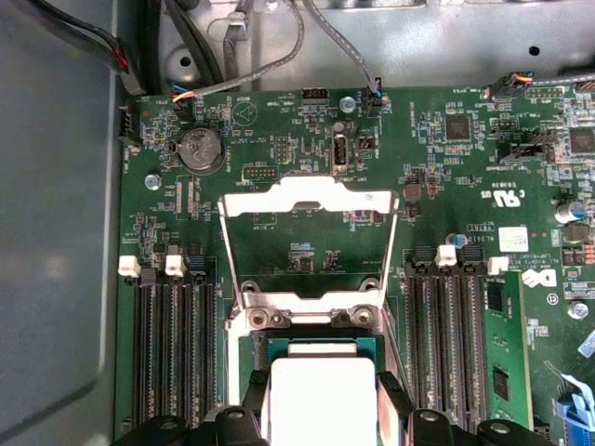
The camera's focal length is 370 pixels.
The distance from the camera to the cover at <307, 194> is 123 millimeters.
Between the spot at pixel <35, 340> and the spot at pixel <416, 109>, the one lying at greater depth is the spot at pixel <416, 109>.
Along the camera's viewing axis, the spot at pixel <486, 255> is 169 millimeters out.
The camera is separated from the spot at pixel <277, 307> by 161 millimeters.
Seen from the camera, the spot at pixel <375, 107> lies at a depth of 167 millimeters.
